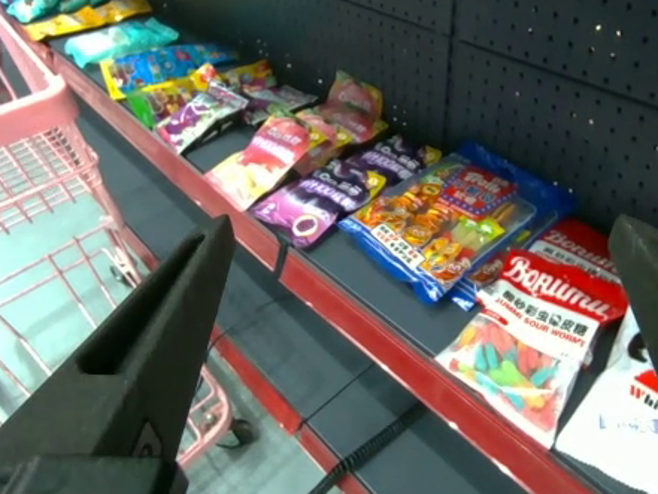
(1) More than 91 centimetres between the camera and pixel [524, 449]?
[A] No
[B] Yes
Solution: [A] No
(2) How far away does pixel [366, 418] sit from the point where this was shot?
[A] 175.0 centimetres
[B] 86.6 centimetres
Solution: [B] 86.6 centimetres
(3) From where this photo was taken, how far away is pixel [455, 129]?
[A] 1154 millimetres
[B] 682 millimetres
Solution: [B] 682 millimetres
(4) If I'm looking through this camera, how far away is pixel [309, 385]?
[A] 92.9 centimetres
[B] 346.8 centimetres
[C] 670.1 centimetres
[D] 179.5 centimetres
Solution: [A] 92.9 centimetres
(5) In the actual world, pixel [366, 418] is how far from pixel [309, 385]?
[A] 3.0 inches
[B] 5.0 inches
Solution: [B] 5.0 inches
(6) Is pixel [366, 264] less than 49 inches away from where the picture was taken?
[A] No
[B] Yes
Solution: [B] Yes
